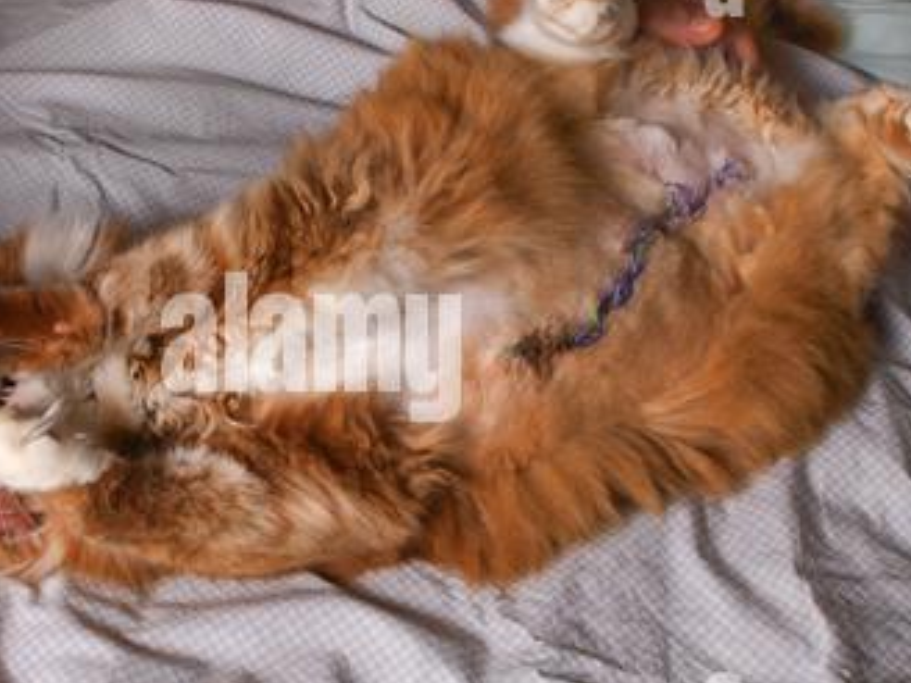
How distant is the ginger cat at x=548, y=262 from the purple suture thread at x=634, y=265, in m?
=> approx. 0.039 metres
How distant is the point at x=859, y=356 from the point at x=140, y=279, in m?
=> approx. 0.299 metres
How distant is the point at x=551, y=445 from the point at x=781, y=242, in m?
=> approx. 0.139 metres
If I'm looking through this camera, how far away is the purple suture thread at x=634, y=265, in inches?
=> approx. 32.0 inches
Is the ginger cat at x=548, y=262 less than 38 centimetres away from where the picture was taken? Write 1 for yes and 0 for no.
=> 0
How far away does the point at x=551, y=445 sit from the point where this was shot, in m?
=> approx. 0.797 metres
